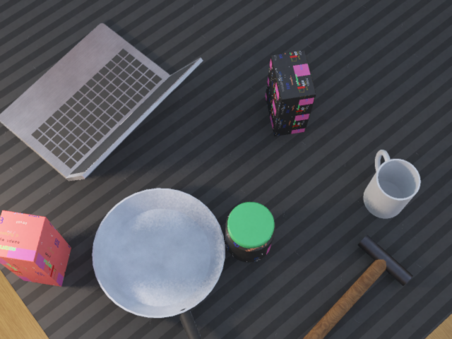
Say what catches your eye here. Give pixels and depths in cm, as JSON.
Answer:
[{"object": "mug", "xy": [393, 183], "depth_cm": 126.9}, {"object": "box", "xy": [289, 92], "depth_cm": 116.4}]

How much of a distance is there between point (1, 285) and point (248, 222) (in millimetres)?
1230

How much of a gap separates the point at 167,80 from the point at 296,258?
17.25 inches

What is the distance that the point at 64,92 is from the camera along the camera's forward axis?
4.351 feet

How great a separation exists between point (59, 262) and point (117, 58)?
44.9 centimetres

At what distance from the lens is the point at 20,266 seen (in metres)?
1.07

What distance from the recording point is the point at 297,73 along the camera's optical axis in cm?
117.9

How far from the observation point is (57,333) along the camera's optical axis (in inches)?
45.73

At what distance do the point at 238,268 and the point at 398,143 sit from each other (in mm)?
413

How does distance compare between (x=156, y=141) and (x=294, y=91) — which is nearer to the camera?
(x=294, y=91)

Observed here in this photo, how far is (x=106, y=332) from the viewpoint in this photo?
3.817ft

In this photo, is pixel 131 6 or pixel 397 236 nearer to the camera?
pixel 397 236

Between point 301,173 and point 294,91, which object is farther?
point 301,173

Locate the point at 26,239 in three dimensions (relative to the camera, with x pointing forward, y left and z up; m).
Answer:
(1.023, 0.315, -0.110)

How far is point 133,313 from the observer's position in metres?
1.13

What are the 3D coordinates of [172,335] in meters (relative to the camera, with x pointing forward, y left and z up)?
(1.163, 0.096, -0.298)

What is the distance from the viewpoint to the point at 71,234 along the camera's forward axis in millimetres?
1229

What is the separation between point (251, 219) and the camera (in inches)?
44.53
